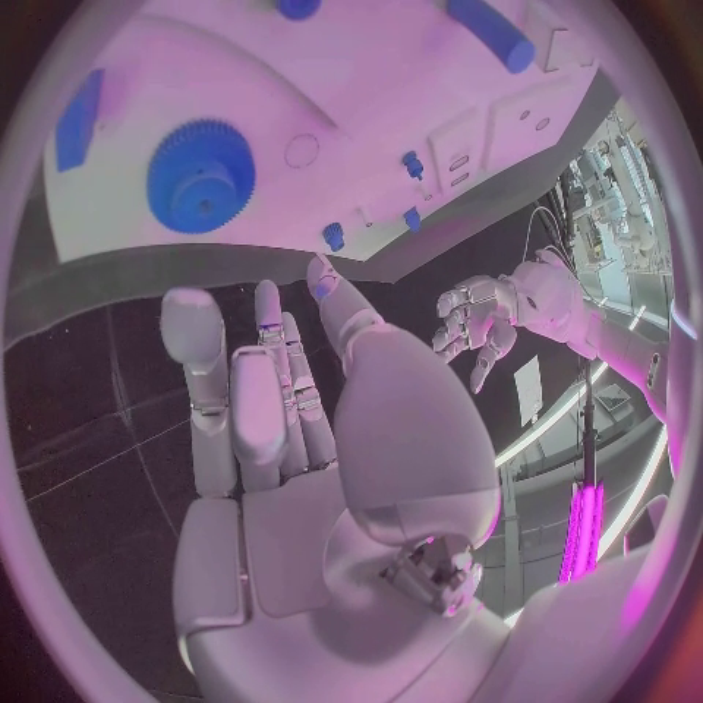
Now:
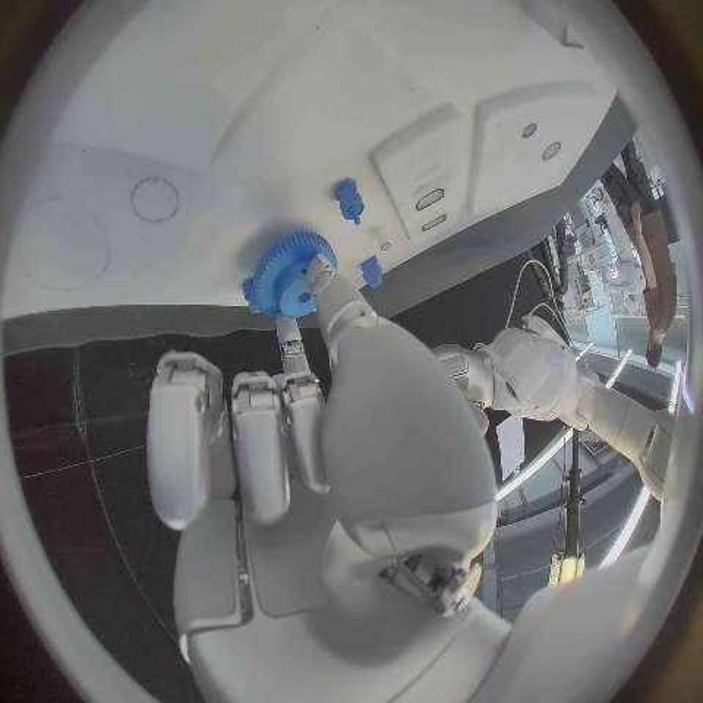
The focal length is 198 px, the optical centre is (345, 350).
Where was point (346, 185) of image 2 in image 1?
[410, 155]
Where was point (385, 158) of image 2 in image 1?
[436, 139]
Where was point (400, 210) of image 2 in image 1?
[439, 171]
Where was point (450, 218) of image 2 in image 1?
[471, 176]
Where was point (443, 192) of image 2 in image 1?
[468, 158]
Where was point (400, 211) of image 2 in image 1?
[439, 173]
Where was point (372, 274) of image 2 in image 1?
[413, 221]
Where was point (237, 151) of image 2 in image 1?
[362, 130]
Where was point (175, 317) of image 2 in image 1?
[262, 261]
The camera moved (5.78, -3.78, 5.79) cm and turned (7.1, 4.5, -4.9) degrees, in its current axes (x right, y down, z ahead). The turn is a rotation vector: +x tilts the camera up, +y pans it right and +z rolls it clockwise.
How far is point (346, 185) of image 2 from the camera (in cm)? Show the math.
Same point in image 1: (410, 155)
Lens distortion: too large to triangulate
Depth by eye ≈ 10.2 cm
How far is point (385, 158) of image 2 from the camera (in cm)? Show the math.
Same point in image 1: (436, 139)
Lens distortion: too large to triangulate
Depth by eye ≈ 8.8 cm
